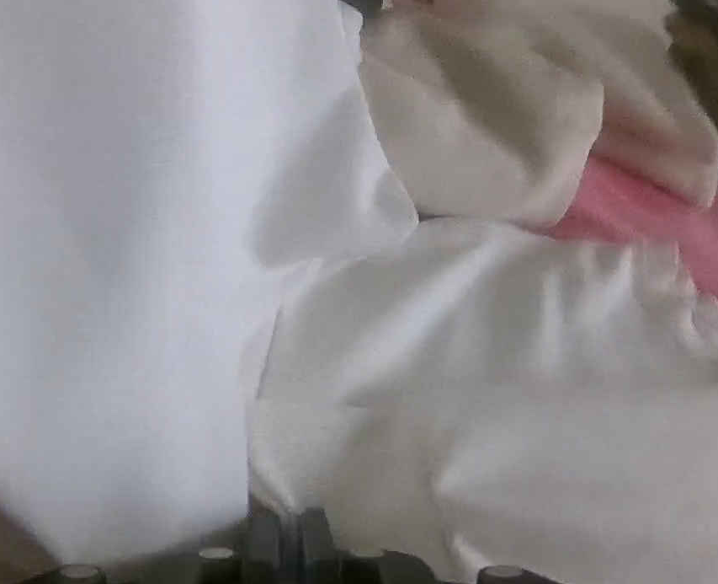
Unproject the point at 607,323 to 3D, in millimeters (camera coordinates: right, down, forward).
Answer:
(111, 11, 266)

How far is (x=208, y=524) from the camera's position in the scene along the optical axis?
11.8 centimetres

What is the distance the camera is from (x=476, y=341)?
232 millimetres

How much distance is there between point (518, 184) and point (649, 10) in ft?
4.22

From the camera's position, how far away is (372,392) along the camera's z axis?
0.653 feet

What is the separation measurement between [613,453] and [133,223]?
7.21 inches

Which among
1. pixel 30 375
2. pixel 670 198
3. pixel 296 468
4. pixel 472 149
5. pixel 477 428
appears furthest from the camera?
pixel 670 198

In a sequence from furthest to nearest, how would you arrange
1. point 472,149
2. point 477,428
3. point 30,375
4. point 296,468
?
point 472,149, point 477,428, point 296,468, point 30,375

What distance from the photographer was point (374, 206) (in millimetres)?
211

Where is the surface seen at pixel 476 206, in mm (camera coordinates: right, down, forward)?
(52, -39, 277)

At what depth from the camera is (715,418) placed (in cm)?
24.2

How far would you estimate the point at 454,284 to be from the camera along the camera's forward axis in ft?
0.82

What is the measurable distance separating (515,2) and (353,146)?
31.0cm

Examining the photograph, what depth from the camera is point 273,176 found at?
7.39 inches

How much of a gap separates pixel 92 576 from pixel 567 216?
0.30m

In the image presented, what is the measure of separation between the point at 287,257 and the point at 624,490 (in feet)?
0.47

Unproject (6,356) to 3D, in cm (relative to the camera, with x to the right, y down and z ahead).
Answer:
(-5.7, 0.9, 9.0)

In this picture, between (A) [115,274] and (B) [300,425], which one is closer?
(A) [115,274]

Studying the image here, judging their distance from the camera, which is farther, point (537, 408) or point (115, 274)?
point (537, 408)

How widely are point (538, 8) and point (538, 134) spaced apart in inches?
8.62

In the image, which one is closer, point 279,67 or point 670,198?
point 279,67

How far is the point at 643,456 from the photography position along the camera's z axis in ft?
0.70

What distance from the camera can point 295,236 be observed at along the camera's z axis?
20.1cm
